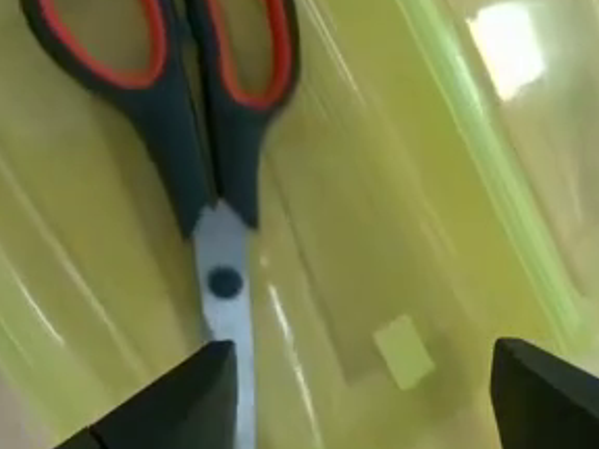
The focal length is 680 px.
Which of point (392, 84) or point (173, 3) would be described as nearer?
point (173, 3)

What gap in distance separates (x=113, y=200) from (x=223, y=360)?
119 mm

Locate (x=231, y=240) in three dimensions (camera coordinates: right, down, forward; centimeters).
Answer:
(-2.0, 0.5, 20.7)

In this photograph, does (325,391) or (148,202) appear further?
(325,391)

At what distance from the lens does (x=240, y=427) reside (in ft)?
0.708

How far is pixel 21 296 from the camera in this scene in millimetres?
198

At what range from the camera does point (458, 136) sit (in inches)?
9.14

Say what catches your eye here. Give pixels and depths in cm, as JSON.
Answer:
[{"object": "supply box", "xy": [570, 161], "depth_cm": 25.5}, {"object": "scissors", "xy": [236, 144], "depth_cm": 20.3}]

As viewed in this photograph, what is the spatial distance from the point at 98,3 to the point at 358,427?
15.8cm

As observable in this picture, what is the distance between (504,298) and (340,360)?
0.219 feet

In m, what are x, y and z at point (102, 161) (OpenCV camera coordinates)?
(-0.058, -0.018, 0.202)

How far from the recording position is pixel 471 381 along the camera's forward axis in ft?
0.803

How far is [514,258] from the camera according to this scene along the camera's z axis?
0.742 feet

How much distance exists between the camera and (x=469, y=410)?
0.805ft

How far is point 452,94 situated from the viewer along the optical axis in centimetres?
21.4

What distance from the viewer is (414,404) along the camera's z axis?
0.781 feet

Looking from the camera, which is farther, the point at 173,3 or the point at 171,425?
the point at 173,3

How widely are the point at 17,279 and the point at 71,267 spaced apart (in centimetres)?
1.5
